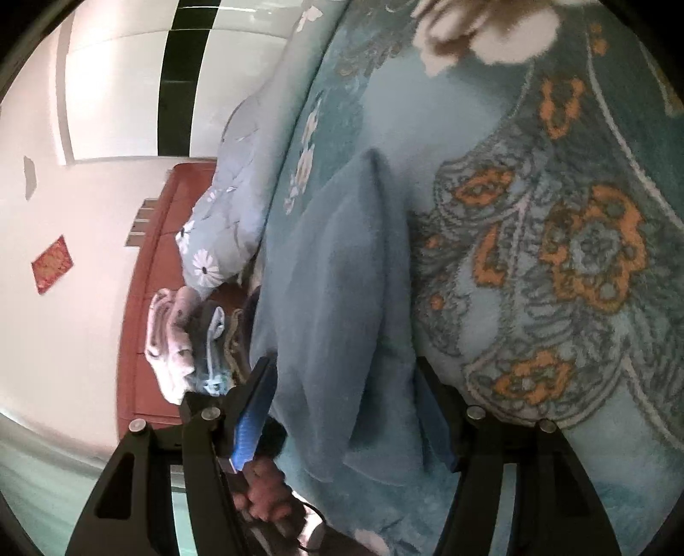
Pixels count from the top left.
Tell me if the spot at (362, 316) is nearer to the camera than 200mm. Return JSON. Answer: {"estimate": true}
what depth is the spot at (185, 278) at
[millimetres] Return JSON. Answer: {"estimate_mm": 975}
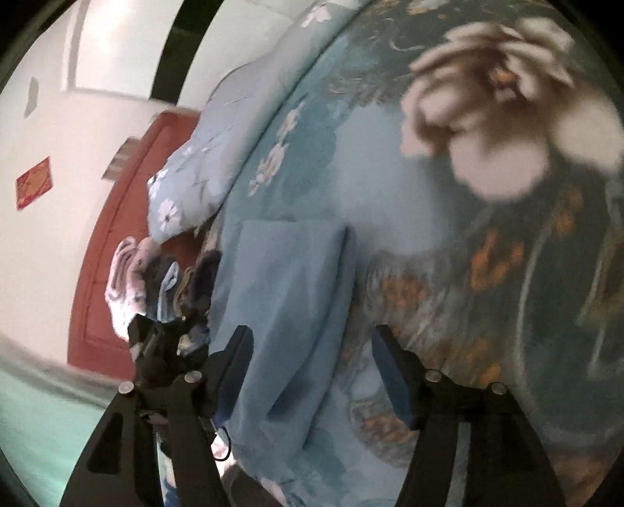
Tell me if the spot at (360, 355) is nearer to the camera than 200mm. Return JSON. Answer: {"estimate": true}
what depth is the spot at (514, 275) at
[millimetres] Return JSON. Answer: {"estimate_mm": 66}
